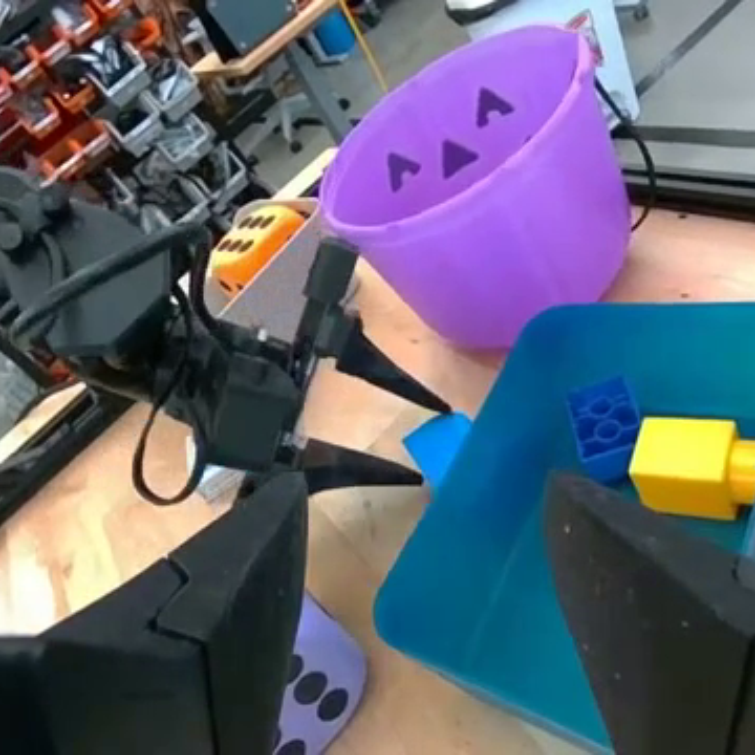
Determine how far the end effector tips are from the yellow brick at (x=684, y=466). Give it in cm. The gap from the gripper tips to the yellow brick at (x=684, y=466) is around 21.1 cm.
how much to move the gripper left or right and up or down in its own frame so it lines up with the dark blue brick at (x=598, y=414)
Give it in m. Aligning the claw with the dark blue brick at (x=598, y=414) in the gripper frame takes 0.108 m right and 0.077 m down.
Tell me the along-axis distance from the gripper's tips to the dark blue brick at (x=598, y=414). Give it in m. Projected onto the approach axis, the distance from the fingertips to the dark blue brick at (x=598, y=414) comes to 0.213 m.
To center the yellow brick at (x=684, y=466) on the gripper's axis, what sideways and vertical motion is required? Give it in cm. To center the yellow brick at (x=684, y=466) on the tool axis, the gripper moves 12.4 cm right and 7.5 cm down.
